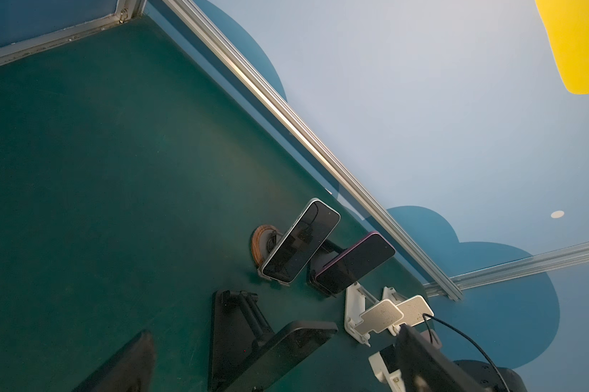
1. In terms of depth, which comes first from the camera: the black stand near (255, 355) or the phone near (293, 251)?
the black stand
